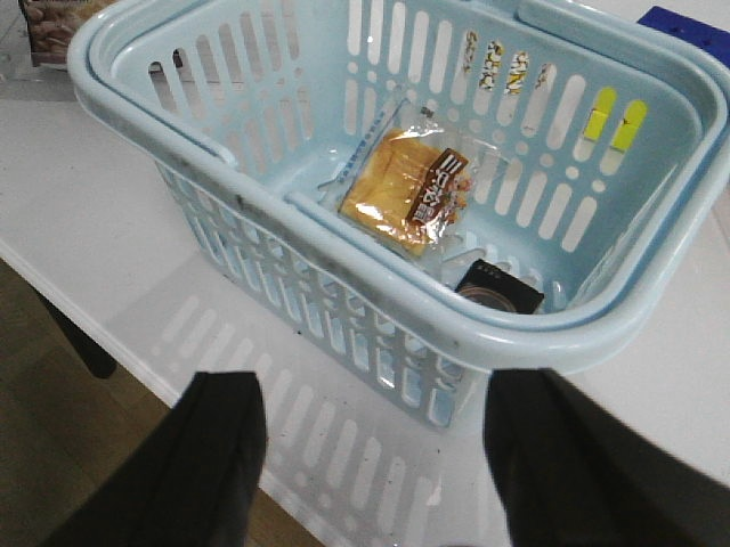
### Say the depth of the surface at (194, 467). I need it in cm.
The camera is 8.4 centimetres from the surface at (194, 467).

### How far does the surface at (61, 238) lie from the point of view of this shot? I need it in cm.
The depth is 46.0 centimetres.

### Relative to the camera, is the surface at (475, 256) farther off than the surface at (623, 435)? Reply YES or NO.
YES

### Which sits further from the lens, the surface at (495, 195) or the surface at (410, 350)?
The farther one is the surface at (495, 195).

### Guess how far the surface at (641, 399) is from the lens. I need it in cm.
38.1 centimetres, roughly.

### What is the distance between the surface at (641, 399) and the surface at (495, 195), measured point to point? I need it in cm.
roughly 17.5 centimetres

